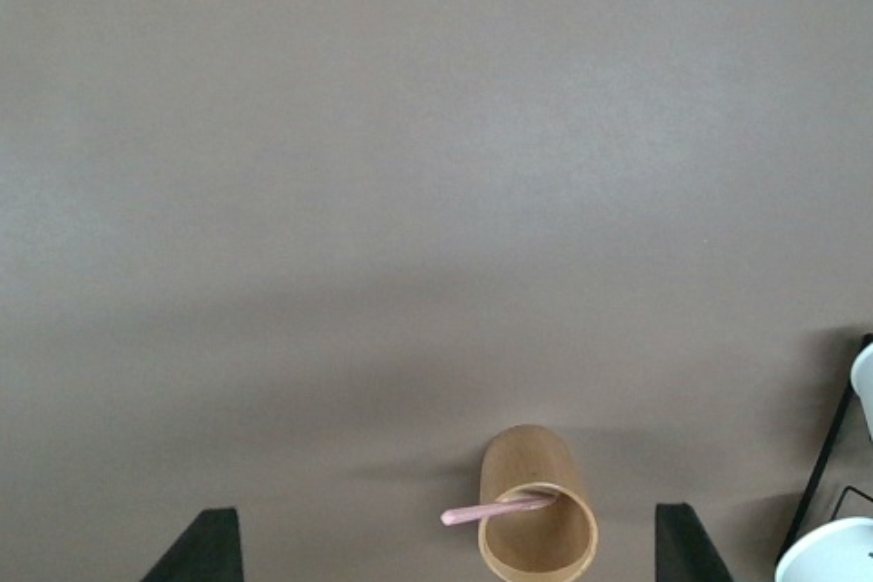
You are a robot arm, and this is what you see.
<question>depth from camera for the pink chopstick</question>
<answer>48.3 cm</answer>
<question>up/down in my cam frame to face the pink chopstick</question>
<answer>Down</answer>
